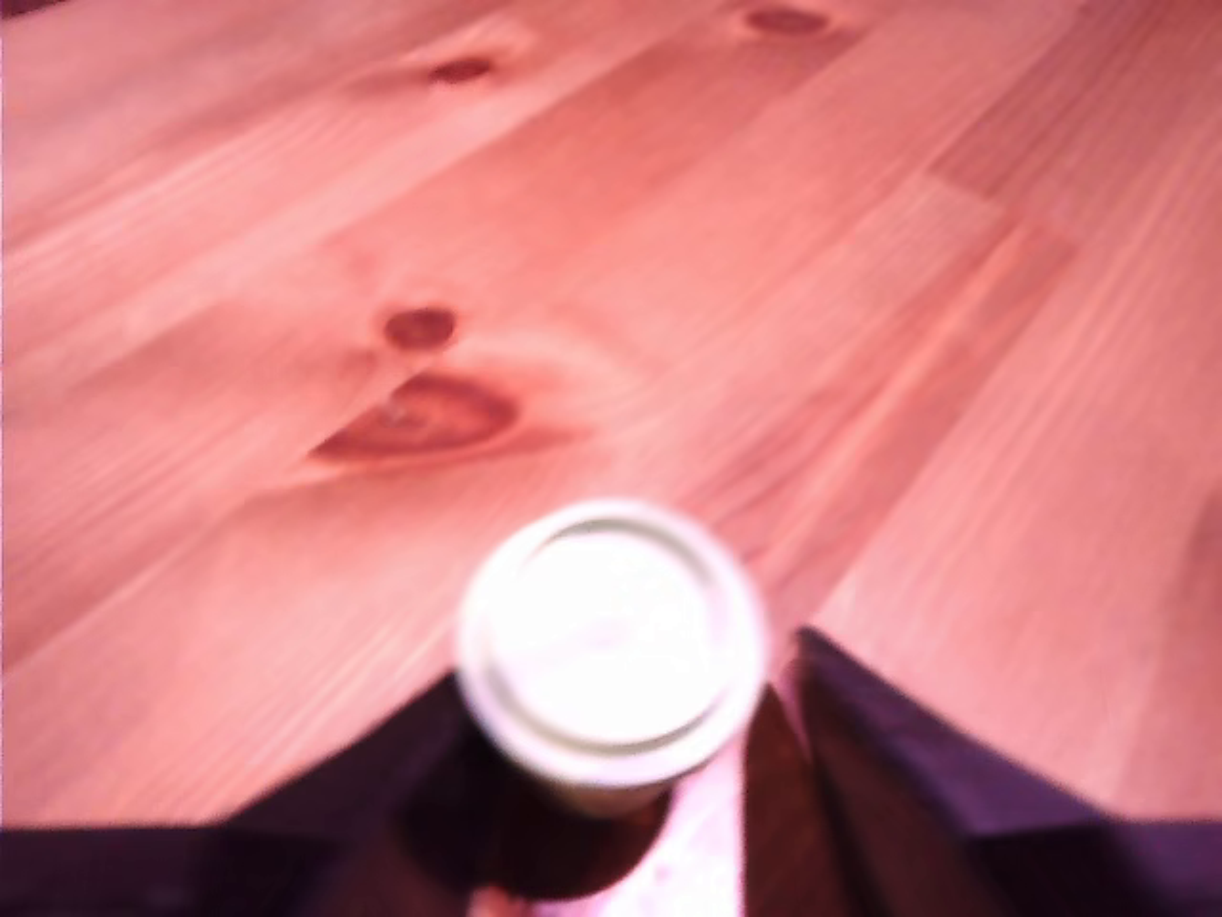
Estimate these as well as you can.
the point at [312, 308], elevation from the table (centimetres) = 0.0
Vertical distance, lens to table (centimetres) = 13.4
